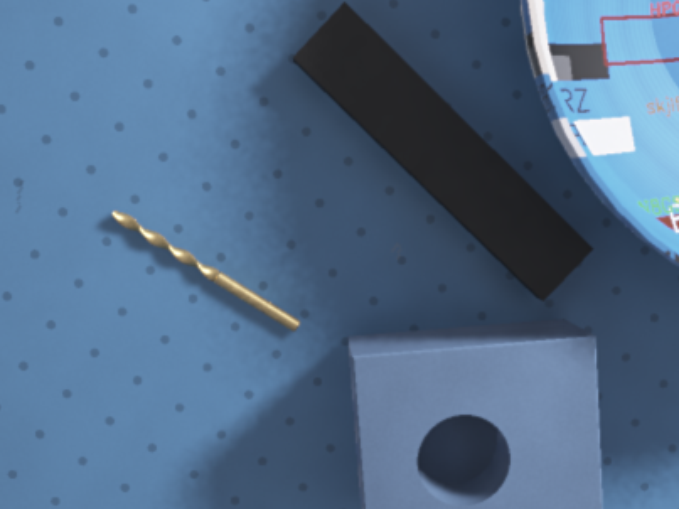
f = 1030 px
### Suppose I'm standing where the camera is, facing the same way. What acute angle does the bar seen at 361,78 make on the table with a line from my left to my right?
43 degrees.

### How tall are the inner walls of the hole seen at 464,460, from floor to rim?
0.8 in.

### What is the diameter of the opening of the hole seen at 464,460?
0.9 in.

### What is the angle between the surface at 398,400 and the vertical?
90 degrees.

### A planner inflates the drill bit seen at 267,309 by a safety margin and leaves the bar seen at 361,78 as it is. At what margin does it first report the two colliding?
1.9 in.

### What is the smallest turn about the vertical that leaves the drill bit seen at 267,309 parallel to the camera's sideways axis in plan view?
32 degrees.

